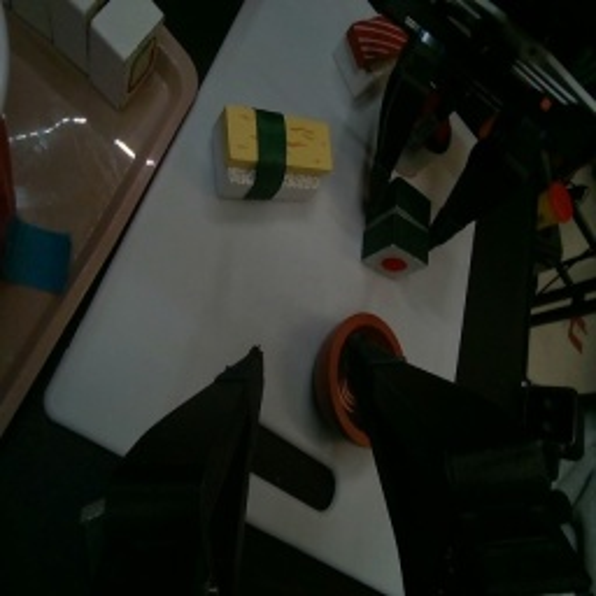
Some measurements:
Seen from the camera, the spot at pixel column 124, row 164 lies further off than the spot at pixel column 71, row 471 by about 1.3 inches.
From the lens, the yellow block located at column 275, row 150 is about 9.2 inches away.
The spot at pixel column 89, row 36 is at a depth of 7.7 inches.
The camera is separated from the spot at pixel column 94, row 415 by 7.6 inches.
From the look of it, the spot at pixel column 91, row 478 is 7.4 inches from the camera.
In this image, the depth of the spot at pixel column 24, row 490 is roughly 6.9 inches.
